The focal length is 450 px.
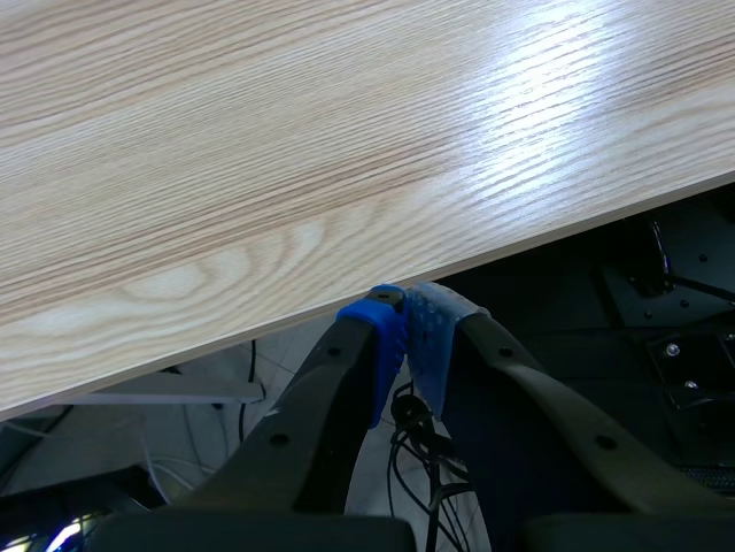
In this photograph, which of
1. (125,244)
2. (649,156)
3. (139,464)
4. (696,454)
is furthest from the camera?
(139,464)

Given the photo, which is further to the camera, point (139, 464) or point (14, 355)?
point (139, 464)

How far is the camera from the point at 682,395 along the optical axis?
0.339 meters

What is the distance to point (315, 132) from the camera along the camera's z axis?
0.639ft

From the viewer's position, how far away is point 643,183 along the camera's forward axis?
0.562 feet

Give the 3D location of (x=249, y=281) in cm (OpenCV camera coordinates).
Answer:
(-4.9, -0.2, 18.3)

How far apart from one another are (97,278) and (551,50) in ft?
0.710

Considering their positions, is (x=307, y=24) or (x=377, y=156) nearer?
(x=377, y=156)

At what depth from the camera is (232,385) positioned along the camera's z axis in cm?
79.5

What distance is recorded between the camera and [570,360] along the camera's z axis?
0.366 metres

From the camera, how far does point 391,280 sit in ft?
0.577

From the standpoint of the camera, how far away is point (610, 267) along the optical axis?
37.9 centimetres

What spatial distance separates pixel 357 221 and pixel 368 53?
80 millimetres

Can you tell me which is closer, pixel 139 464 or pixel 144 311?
pixel 144 311

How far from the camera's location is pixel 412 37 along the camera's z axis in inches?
7.84

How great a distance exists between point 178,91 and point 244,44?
38 millimetres

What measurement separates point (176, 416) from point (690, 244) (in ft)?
2.675

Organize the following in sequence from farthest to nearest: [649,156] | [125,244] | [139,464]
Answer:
[139,464], [125,244], [649,156]

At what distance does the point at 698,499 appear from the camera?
54mm

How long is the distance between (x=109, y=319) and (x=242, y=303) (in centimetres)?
5.8

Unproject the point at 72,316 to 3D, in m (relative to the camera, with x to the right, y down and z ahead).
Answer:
(-0.126, 0.013, 0.189)

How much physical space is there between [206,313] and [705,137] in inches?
8.17

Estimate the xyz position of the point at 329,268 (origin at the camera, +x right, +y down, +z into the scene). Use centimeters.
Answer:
(-1.7, -0.7, 18.0)
